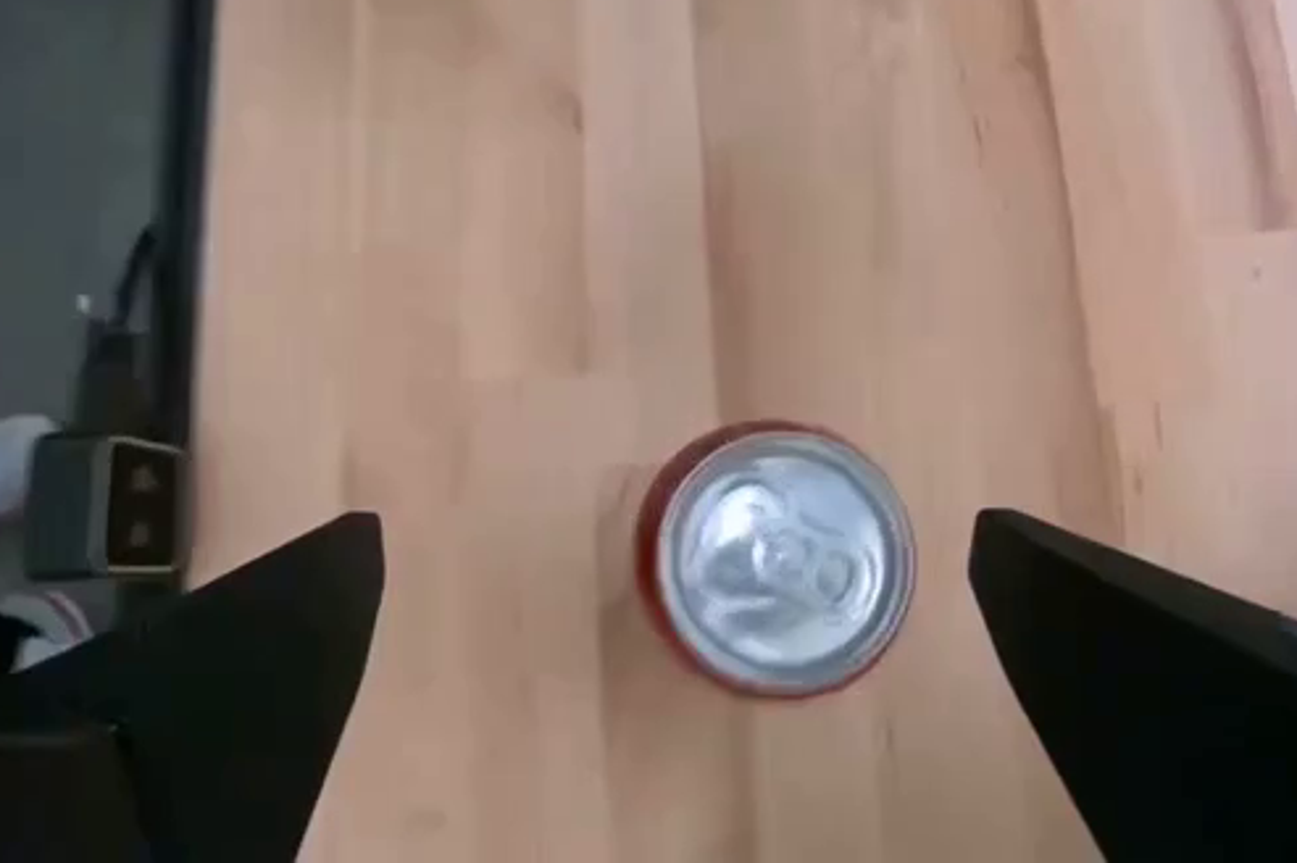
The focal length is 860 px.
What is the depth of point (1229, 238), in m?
0.319
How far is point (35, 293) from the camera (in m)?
1.202
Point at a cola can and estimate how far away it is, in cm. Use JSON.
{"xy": [774, 524], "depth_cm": 17.9}
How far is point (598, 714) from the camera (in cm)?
29.4
